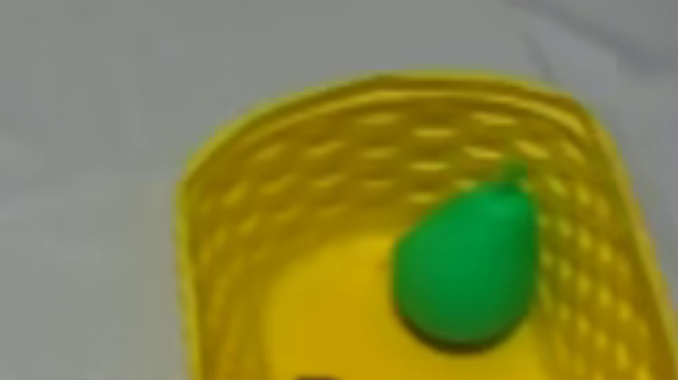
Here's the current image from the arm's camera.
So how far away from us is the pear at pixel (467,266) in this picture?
Roughly 44.8 centimetres from the viewpoint.

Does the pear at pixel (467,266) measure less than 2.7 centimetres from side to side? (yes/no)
no

